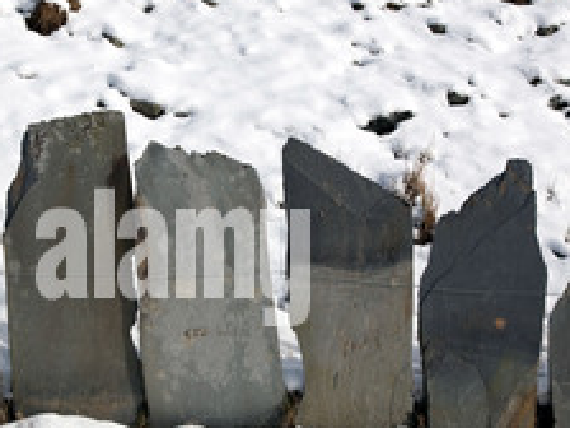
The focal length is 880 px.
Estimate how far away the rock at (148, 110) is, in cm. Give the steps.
Edges: (129, 101), (166, 114)
Actual span ~ 23.6 cm
Span in the image = sqrt((166 - 129)**2 + (114 - 101)**2) = 39 px
Depth = focal length * actual span / span in the image = 880 * 23.6 / 39 = 532.5 cm
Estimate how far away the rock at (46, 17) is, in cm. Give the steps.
Edges: (25, 18), (68, 18)
Actual span ~ 28.9 cm
Span in the image = 68 - 25 = 43 px
Depth = focal length * actual span / span in the image = 880 * 28.9 / 43 = 591.4 cm
